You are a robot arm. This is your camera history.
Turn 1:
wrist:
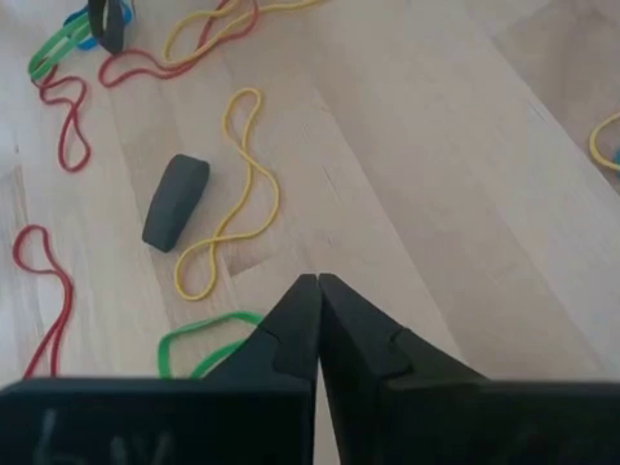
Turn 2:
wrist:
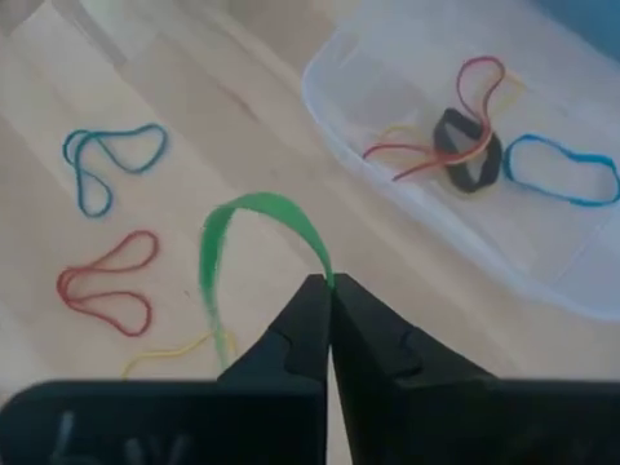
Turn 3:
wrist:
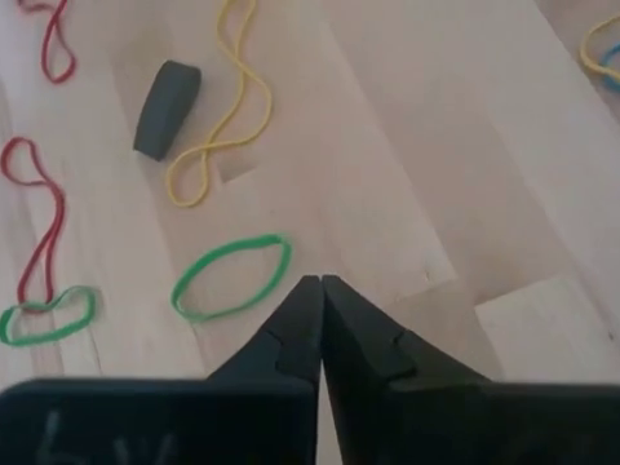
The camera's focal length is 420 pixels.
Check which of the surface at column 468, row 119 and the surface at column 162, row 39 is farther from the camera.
The surface at column 162, row 39

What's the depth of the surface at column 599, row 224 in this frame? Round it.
Approximately 0.20 meters

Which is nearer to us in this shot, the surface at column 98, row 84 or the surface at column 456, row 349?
The surface at column 456, row 349

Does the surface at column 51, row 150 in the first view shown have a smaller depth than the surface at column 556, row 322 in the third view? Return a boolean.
False

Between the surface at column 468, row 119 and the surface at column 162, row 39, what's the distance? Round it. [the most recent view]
Approximately 0.20 meters

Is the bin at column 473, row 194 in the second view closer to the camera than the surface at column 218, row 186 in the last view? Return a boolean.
False

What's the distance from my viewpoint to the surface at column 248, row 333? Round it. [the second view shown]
Approximately 0.28 meters

